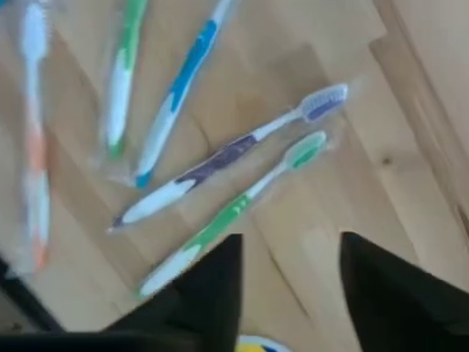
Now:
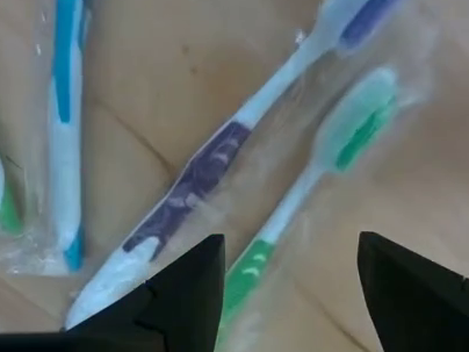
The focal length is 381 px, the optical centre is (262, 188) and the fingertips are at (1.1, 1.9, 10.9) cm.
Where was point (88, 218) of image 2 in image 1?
[157, 164]
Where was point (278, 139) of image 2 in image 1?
[268, 149]
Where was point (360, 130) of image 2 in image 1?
[305, 154]
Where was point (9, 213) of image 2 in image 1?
[118, 150]
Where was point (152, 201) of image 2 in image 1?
[196, 161]
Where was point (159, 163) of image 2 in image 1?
[205, 141]
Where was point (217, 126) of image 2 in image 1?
[241, 133]
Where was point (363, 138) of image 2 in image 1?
[307, 158]
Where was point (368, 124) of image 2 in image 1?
[309, 153]
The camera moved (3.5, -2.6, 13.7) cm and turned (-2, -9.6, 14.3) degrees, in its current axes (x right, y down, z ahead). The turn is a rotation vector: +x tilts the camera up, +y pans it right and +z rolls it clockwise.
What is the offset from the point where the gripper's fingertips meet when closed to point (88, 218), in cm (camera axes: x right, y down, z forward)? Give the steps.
Same point in image 1: (157, 164)
Lens distortion: small
With the camera's turn undone = (157, 164) rotated by (2, 9.6, -14.3) degrees = (218, 170)
Disparity in x = 218 − 88 = 130 px
Pixels from centre = 218 − 262 = -44 px
Depth = (focal length × move right − pixels from centre × move ahead) ÷ disparity = (381 × 3.5 − (-44) × 13.7) ÷ 130 = (1333.5 − (-602.8)) ÷ 130 = 1936.3 ÷ 130 = 14.9 cm
Right of the camera = (x − centre x) × depth ÷ focal length = (88 − 262) × 14.9 ÷ 381 = -6.8 cm
Down from the camera = (y − centre y) × depth ÷ focal length = (218 − 188) × 14.9 ÷ 381 = 1.2 cm
From the fingertips = (right, down, depth) − fingertips = (-6.8, 1.2, 14.9) − (1.1, 1.9, 10.9) = (-7.9, -0.7, 4.0) cm
Between the fingers? no
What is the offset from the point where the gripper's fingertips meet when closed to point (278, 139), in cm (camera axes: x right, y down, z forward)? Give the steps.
Same point in image 1: (268, 149)
Lens distortion: small
With the camera's turn undone = (268, 149) rotated by (2, 9.6, -14.3) degrees = (320, 127)
Disparity in x = 320 − 278 = 42 px
Pixels from centre = 320 − 262 = 58 px
Depth = (focal length × move right − pixels from centre × move ahead) ÷ disparity = (381 × 3.5 − 58 × 13.7) ÷ 42 = (1333.5 − 794.6) ÷ 42 = 538.9 ÷ 42 = 12.8 cm
Right of the camera = (x − centre x) × depth ÷ focal length = (278 − 262) × 12.8 ÷ 381 = 0.5 cm
Down from the camera = (y − centre y) × depth ÷ focal length = (139 − 188) × 12.8 ÷ 381 = -1.6 cm
From the fingertips = (right, down, depth) − fingertips = (0.5, -1.6, 12.8) − (1.1, 1.9, 10.9) = (-0.6, -3.5, 1.9) cm
Between the fingers? no
